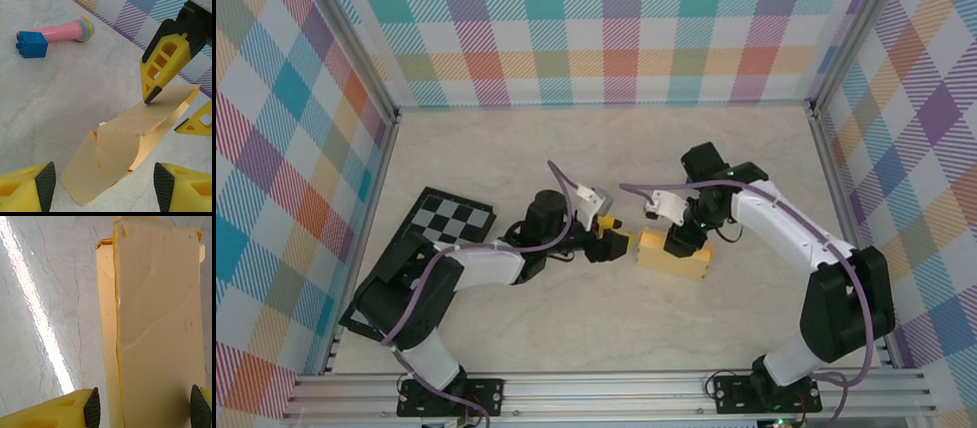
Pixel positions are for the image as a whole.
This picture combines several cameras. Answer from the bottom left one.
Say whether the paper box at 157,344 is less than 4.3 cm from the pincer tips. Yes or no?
Yes.
